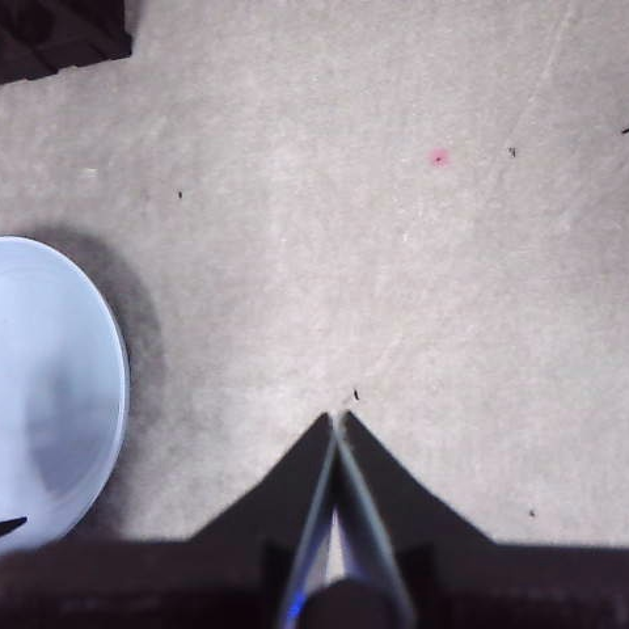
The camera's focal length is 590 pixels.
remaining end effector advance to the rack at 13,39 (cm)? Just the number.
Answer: 29.0
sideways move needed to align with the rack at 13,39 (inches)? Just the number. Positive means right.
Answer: -7.9
